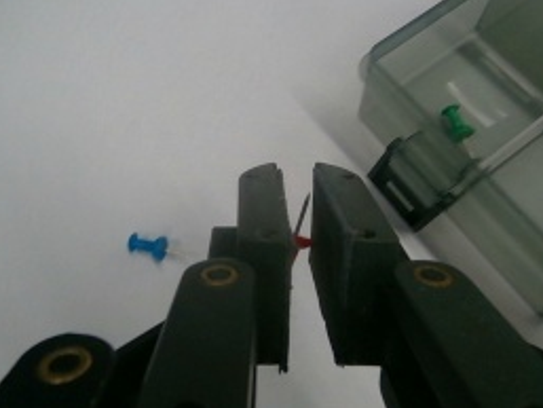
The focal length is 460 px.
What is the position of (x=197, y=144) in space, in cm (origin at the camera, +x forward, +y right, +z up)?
(18.1, -3.0, 2.4)

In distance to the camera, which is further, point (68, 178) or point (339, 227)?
point (68, 178)

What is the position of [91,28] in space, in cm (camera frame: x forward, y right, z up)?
(20.0, -8.1, 7.9)

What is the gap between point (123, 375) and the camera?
0.203 ft

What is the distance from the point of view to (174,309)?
0.211ft

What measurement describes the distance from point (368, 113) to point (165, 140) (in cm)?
8.0

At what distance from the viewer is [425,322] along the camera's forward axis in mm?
62

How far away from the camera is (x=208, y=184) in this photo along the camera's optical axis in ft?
0.578

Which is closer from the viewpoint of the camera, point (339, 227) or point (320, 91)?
point (339, 227)

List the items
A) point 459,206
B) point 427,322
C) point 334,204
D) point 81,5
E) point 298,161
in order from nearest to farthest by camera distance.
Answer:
point 427,322 < point 334,204 < point 459,206 < point 298,161 < point 81,5

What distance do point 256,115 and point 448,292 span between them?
0.130 meters

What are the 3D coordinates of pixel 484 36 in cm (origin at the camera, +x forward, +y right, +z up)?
(18.6, 8.6, 6.8)

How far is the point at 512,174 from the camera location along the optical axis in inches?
6.75

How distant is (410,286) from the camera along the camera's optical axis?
7.0 centimetres

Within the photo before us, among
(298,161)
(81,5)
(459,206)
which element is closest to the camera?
(459,206)

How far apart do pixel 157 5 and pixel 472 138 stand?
14.6 cm

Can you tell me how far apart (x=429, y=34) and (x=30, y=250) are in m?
0.168

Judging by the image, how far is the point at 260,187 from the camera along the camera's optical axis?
0.093 meters

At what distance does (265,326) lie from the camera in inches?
3.08

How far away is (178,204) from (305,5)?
104mm

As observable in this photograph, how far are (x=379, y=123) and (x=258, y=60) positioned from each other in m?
0.062

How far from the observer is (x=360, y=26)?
0.195 meters

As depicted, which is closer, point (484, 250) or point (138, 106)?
point (484, 250)
